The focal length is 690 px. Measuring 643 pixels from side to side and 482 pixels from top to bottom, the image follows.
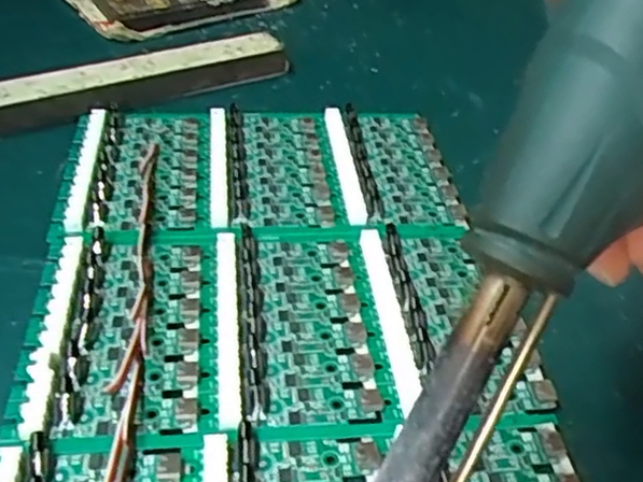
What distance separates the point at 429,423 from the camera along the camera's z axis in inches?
6.30

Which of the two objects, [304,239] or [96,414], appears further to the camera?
[304,239]

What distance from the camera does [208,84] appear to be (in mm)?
407

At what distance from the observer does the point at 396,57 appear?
1.503 ft

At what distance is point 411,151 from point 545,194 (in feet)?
0.723

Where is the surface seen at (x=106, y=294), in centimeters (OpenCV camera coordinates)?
(-8.6, 2.1, 27.4)

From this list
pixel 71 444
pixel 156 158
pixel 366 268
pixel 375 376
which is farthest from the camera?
pixel 156 158

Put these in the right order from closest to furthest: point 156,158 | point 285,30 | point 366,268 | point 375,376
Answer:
point 375,376, point 366,268, point 156,158, point 285,30

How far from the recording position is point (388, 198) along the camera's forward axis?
1.098 feet

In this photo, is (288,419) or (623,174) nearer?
(623,174)

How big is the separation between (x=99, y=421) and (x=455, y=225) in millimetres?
179

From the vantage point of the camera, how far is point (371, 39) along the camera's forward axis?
18.61 inches

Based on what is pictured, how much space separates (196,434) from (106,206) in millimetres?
131

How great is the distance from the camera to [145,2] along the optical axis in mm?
481

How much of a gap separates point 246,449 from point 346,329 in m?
0.064

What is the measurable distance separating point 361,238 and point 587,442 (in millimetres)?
123

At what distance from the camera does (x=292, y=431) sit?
0.762ft

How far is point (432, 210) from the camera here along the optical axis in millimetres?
332

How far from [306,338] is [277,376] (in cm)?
2.2

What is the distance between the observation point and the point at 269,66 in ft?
1.392

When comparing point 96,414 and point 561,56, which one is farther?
point 96,414

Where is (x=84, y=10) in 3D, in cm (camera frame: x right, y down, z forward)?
(-16.4, -16.0, 47.7)

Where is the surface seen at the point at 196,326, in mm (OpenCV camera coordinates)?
(-48, 33, 265)
